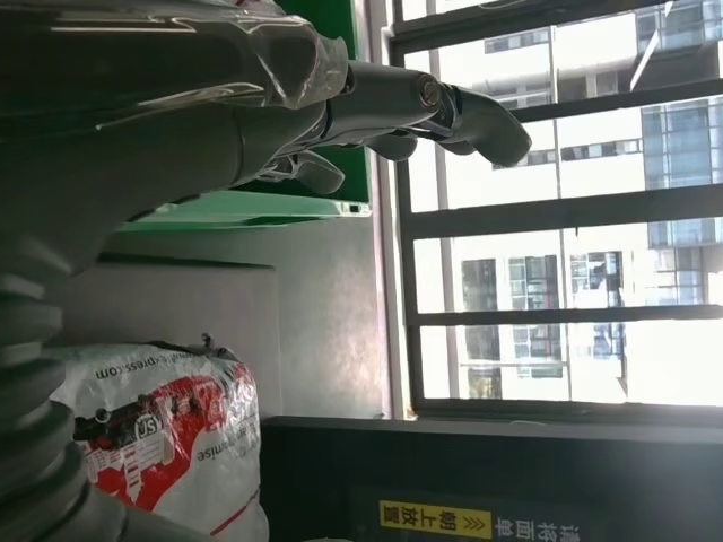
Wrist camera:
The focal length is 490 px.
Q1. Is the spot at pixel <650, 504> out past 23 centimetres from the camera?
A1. Yes

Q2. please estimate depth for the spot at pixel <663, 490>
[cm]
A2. 31.6 centimetres

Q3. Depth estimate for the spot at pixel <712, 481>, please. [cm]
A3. 30.4 centimetres

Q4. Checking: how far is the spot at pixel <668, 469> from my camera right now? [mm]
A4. 315 millimetres

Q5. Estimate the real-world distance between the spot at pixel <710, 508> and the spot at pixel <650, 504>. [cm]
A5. 3.7 centimetres

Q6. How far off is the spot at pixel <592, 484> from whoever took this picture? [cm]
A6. 33.6 centimetres

